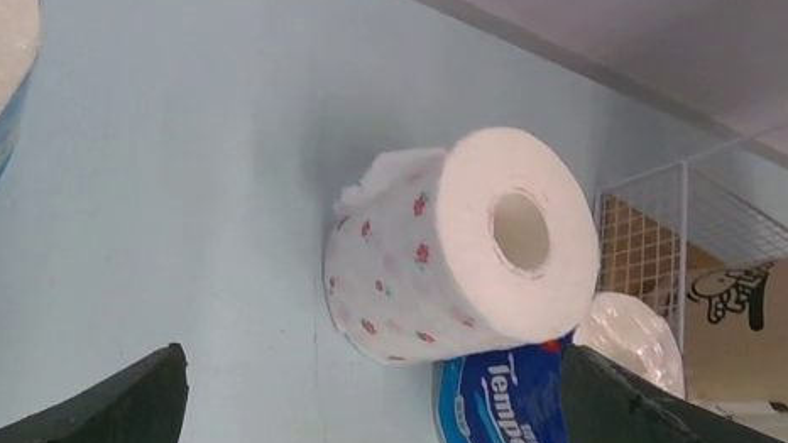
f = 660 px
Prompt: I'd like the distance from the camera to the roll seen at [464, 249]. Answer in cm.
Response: ~30.2 centimetres.

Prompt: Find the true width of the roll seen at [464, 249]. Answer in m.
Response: ~0.102 metres.

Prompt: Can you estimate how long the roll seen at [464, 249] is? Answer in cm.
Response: ~15.0 centimetres.

